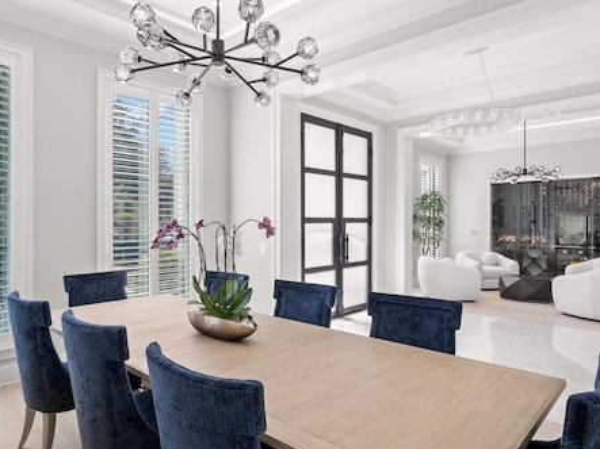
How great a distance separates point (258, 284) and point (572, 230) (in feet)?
24.5

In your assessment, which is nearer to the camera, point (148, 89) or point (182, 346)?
point (182, 346)

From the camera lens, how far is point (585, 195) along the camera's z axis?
899 cm

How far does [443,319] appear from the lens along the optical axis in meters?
2.18

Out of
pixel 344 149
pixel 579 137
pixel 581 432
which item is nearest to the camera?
pixel 581 432

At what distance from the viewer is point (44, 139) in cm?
347

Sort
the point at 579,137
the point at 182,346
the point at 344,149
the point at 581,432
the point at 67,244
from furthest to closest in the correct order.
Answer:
the point at 579,137, the point at 344,149, the point at 67,244, the point at 182,346, the point at 581,432

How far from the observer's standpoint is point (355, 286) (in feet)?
20.5

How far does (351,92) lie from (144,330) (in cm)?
418

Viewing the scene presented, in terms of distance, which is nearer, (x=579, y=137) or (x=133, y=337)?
(x=133, y=337)

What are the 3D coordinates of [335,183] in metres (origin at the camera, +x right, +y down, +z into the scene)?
(0.45, -0.55, 5.85)

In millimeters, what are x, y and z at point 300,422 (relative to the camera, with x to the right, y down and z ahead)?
(-3, 561, 1236)

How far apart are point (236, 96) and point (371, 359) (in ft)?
12.5

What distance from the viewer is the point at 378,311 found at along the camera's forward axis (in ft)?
7.81

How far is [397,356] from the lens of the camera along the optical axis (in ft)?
6.15

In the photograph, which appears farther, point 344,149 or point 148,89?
point 344,149

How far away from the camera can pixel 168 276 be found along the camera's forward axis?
437 cm

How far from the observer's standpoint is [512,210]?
32.1 ft

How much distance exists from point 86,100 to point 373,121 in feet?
13.3

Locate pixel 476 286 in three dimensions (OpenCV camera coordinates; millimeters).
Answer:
(2763, 976, 7122)

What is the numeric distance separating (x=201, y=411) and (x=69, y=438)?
2100 mm

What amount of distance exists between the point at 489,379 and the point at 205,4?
3336 millimetres

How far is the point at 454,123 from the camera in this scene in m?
5.20
